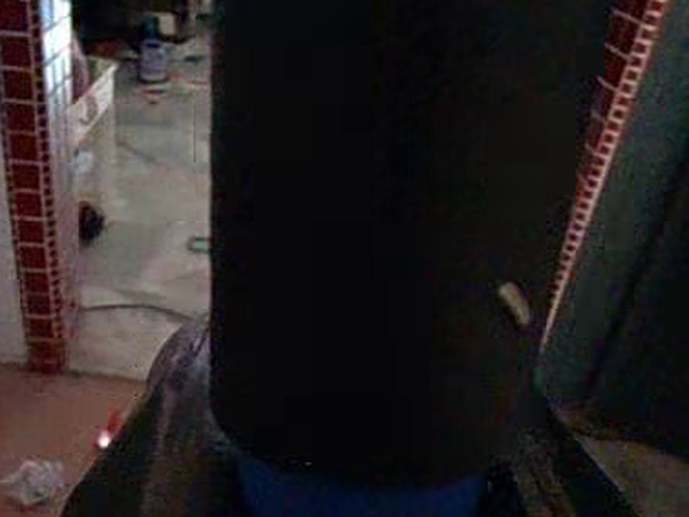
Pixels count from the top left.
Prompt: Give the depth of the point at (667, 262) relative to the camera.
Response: Roughly 1224 millimetres.

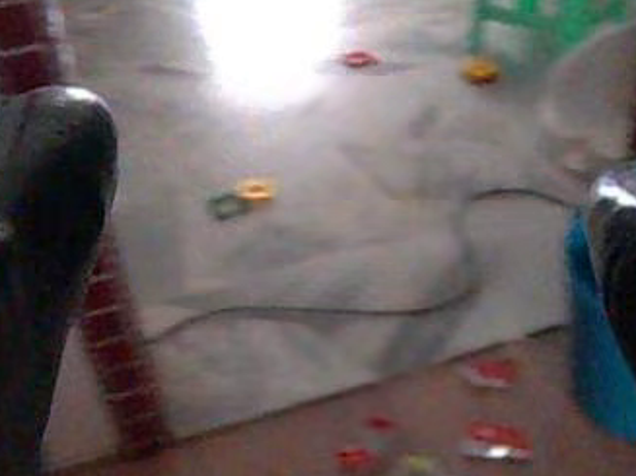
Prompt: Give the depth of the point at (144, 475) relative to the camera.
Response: Roughly 1052 millimetres.

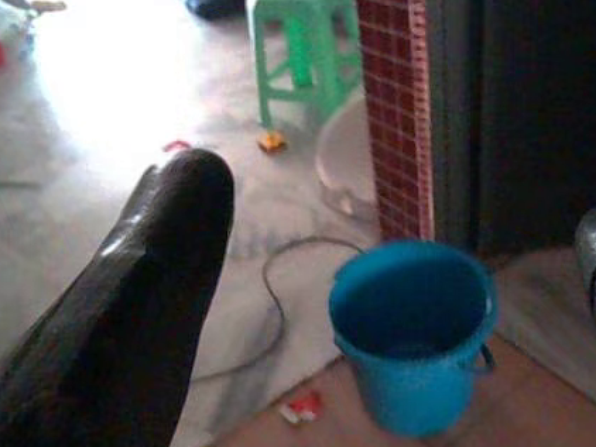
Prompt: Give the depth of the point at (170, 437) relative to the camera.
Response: Roughly 83 millimetres.

